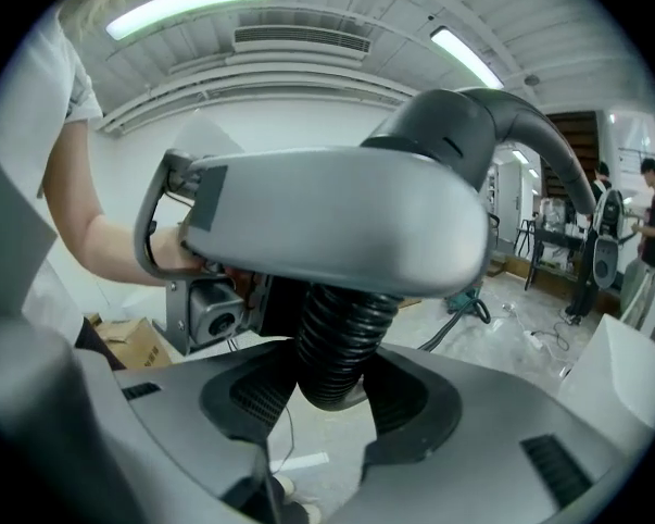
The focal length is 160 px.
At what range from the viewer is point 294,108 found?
5.120ft

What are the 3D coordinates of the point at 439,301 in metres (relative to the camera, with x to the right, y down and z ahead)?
(1.269, 0.454, 1.634)

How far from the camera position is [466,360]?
2.871ft

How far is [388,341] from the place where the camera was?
1.208m

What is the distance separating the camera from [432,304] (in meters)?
1.602

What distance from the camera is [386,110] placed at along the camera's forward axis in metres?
1.827

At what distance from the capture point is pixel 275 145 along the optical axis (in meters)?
1.645

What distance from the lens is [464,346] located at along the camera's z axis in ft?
3.285

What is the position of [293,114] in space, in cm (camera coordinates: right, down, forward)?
(-41.3, -180.6, 158.6)

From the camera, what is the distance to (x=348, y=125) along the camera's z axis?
177.9 centimetres

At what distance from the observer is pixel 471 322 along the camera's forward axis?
1223mm
